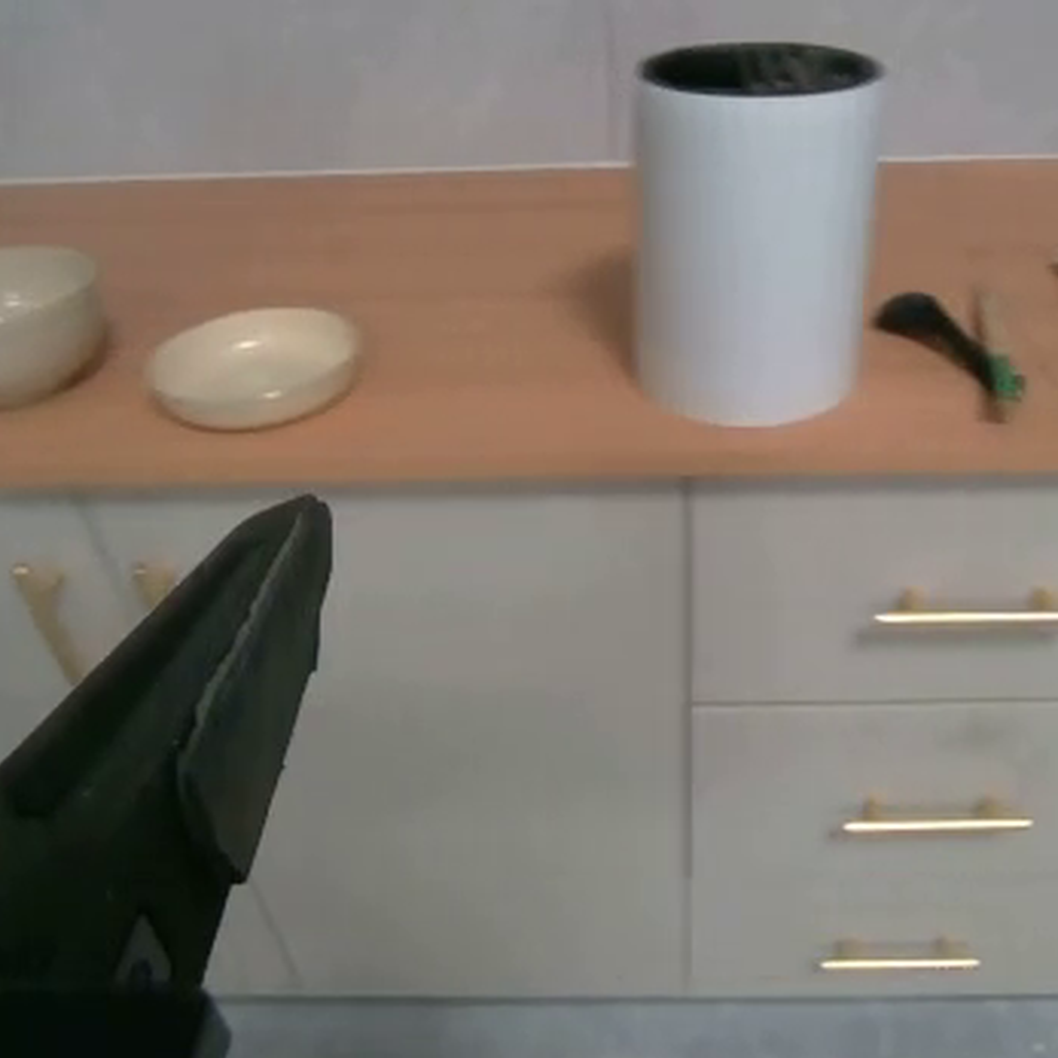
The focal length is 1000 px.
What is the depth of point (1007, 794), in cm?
80.3
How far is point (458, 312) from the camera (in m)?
0.758
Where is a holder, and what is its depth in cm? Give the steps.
Location: (757, 233)
Edge pixels: (638, 234), (870, 234)
Apparent span = 870 − 638 = 232 px
Real span ≈ 13.1 cm
Distance = focal length × real span / apparent span = 1000 × 13.1 / 232 = 56.5 cm
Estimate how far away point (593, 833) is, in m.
0.832
